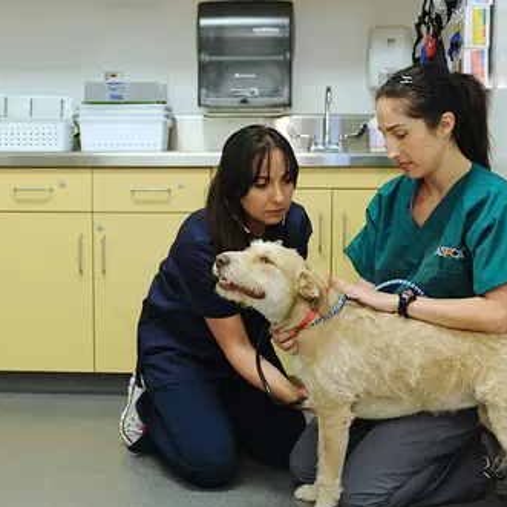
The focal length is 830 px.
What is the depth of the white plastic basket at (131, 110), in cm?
318.2
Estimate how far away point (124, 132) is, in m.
3.188
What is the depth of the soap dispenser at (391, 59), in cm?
344.5
